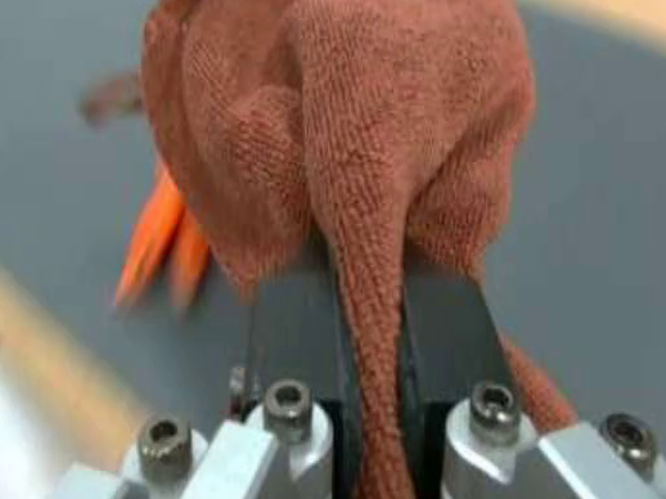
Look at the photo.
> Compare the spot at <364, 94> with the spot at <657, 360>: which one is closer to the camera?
spot at <364, 94>
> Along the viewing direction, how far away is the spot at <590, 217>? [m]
0.320
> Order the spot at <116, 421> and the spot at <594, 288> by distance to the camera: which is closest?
spot at <116, 421>
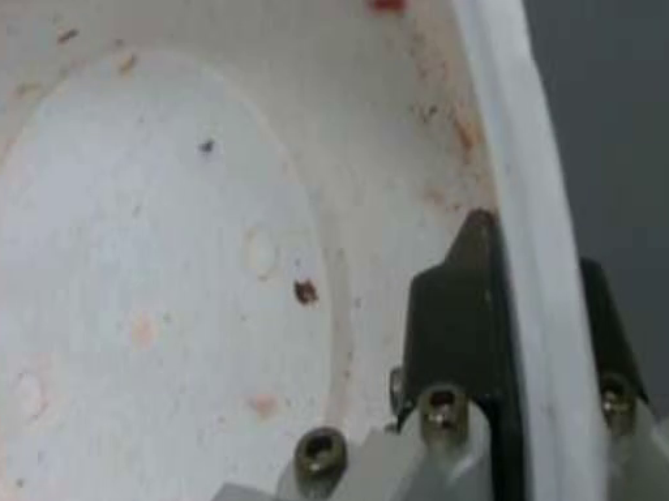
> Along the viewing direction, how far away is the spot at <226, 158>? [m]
0.199
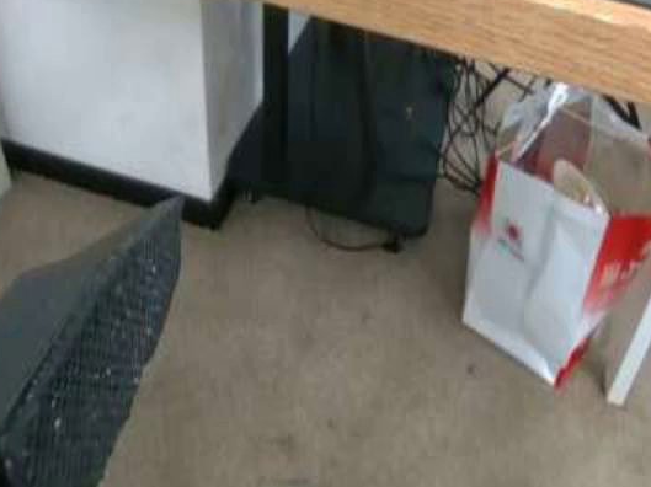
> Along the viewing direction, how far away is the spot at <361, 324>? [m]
1.080
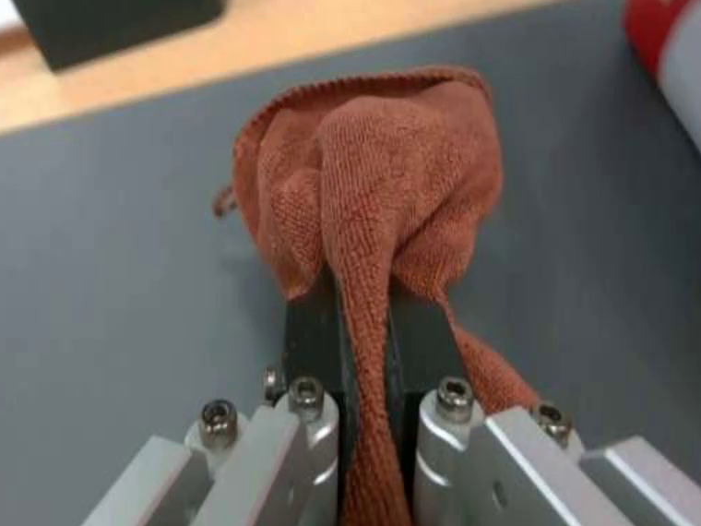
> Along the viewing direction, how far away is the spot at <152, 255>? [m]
0.277
